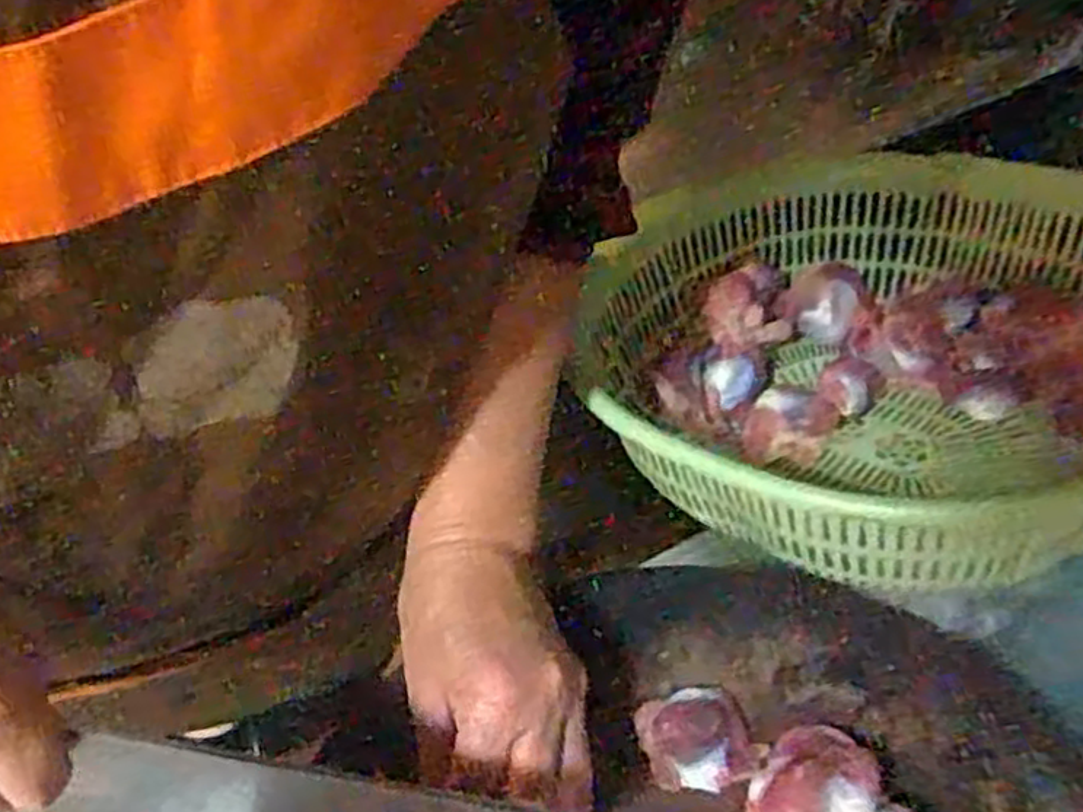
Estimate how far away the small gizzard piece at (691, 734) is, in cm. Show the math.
Endpoints: (639, 747), (764, 747)
Actual size ≈ 5.2 cm
Size in pixels = 764 − 639 = 125 px
Focal length ≈ 980 px
Depth = focal length × actual size ÷ size in pixels = 980 × 5.2 ÷ 125 = 40.8 cm
